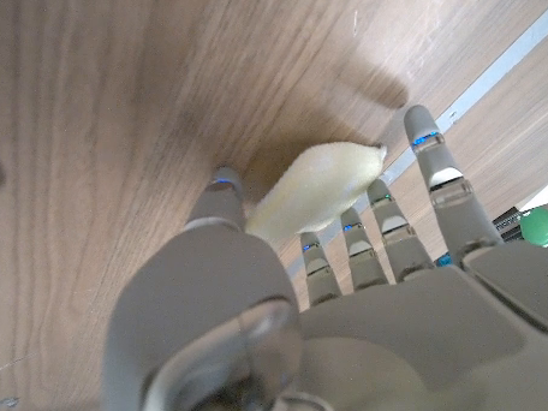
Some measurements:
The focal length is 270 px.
<question>What's the depth of point (391, 5) in this frame, in millimeters? Format: JSON</question>
<answer>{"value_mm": 115}</answer>
<question>What's the camera's distance to point (40, 346), in millimeters? Format: JSON</question>
<answer>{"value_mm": 240}</answer>
<question>Please report how much more distance separates the camera from point (536, 209) than from point (377, 125). Report lengths in millimeters. Format: JSON</question>
<answer>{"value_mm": 338}</answer>
